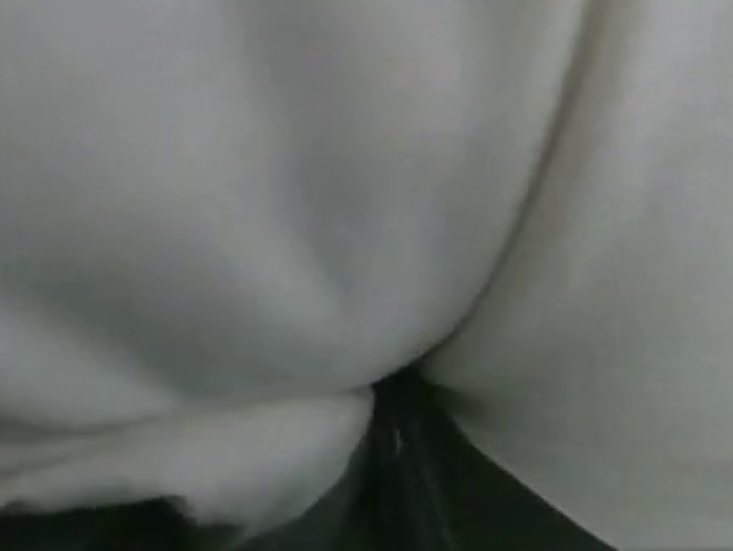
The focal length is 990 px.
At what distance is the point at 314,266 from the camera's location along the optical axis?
8.6 centimetres

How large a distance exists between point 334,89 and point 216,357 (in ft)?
0.084

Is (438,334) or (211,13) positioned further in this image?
(438,334)

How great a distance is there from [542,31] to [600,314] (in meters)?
0.029

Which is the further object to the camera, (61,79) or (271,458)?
(271,458)

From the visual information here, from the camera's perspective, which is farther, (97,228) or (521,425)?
(521,425)

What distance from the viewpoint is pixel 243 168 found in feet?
0.259

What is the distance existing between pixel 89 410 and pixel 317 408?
0.021 meters

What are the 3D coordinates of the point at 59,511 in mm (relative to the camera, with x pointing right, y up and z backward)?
(-28, -21, -88)

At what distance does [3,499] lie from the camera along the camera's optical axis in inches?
3.50

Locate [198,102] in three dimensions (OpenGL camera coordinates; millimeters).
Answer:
(-13, 13, -76)

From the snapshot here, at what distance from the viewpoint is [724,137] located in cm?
8.9

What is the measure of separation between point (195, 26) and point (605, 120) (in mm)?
36

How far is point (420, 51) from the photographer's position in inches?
3.10

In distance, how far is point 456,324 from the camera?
0.097m

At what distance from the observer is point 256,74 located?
0.252ft

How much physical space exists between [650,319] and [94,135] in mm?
54

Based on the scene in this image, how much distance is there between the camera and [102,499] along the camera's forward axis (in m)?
0.089

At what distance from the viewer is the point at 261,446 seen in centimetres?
9.2

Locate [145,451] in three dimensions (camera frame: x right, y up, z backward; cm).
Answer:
(-2.0, -1.6, -8.9)
